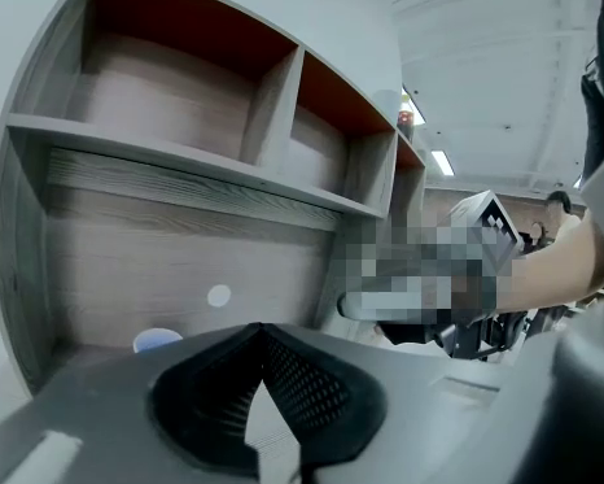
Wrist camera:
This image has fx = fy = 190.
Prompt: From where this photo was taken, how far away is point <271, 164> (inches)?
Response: About 9.5 inches

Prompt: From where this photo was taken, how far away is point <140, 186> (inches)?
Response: About 8.6 inches

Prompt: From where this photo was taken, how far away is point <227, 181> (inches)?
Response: About 11.5 inches

